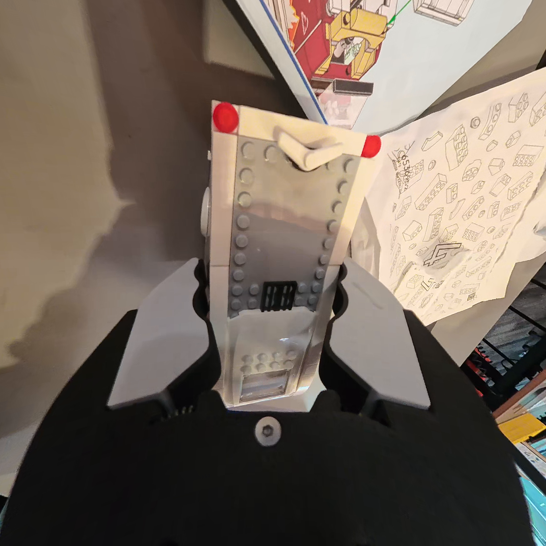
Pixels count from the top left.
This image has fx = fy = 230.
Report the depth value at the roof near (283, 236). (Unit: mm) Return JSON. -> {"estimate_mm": 97}
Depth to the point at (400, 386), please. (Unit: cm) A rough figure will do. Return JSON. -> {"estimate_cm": 6}
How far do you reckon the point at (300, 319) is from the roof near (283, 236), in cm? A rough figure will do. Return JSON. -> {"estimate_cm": 5}
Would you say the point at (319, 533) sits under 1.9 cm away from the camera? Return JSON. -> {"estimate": false}
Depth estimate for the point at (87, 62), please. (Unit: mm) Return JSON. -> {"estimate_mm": 107}
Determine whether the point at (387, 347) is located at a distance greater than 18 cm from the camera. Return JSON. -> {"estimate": false}
